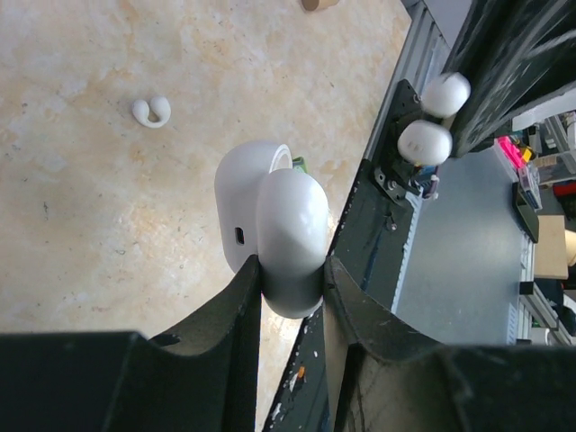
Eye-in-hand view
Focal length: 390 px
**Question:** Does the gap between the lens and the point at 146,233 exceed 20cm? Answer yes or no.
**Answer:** yes

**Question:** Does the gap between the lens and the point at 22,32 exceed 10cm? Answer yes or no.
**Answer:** yes

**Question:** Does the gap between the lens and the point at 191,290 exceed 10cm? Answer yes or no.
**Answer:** yes

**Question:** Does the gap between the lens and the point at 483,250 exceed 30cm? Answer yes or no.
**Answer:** yes

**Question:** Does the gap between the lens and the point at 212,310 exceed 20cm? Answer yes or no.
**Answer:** no

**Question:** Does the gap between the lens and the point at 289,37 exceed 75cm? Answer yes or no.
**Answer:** no

